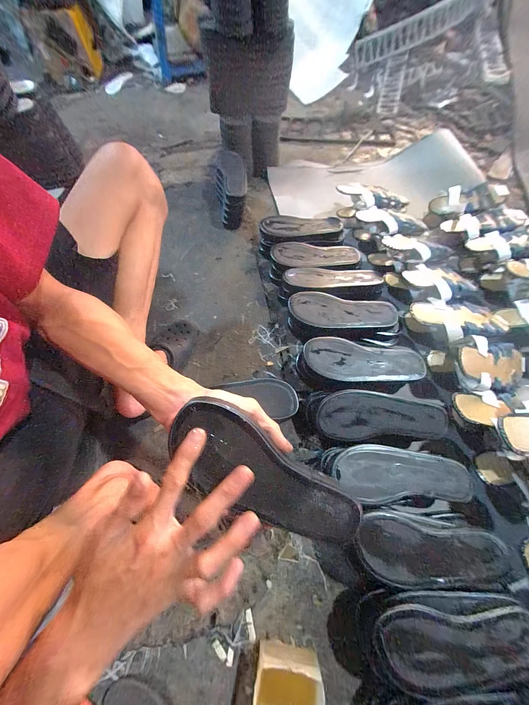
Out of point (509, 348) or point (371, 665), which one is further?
point (509, 348)

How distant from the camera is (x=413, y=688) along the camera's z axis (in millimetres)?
313

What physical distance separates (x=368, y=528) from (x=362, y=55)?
1.772 metres

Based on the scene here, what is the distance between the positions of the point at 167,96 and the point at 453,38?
4.593 feet

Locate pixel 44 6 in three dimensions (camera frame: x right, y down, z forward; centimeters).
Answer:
(-112.7, -177.1, 121.2)

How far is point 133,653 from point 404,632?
1.416 ft

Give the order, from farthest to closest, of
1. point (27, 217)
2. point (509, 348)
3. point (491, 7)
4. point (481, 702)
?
point (491, 7) > point (509, 348) > point (481, 702) > point (27, 217)

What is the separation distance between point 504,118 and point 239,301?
4.296 ft

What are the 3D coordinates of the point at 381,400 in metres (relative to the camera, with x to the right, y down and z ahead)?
(0.228, 0.094, 0.461)

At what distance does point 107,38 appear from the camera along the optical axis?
1347 millimetres

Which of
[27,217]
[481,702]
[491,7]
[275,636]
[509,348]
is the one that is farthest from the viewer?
[491,7]

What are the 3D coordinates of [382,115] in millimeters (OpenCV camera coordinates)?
(530, -1061, 1060)

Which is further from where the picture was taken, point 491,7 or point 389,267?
point 491,7

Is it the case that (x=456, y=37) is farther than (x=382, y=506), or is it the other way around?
(x=456, y=37)

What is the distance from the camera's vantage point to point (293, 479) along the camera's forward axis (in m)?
0.256

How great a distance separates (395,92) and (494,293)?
1.083m

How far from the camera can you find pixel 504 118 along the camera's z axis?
932 mm

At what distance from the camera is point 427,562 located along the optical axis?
0.358 meters

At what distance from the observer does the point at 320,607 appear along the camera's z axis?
0.411 m

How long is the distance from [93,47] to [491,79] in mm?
2041

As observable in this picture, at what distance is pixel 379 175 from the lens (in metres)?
0.925

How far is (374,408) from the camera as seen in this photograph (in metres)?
0.462

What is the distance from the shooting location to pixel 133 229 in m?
0.437
